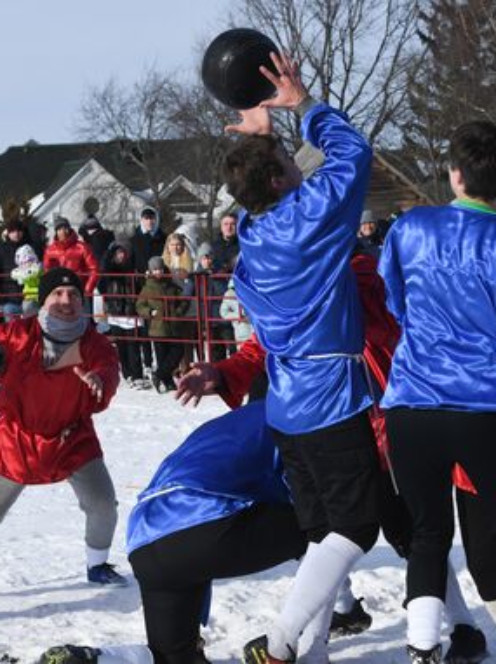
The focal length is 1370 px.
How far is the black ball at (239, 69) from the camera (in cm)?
444.9
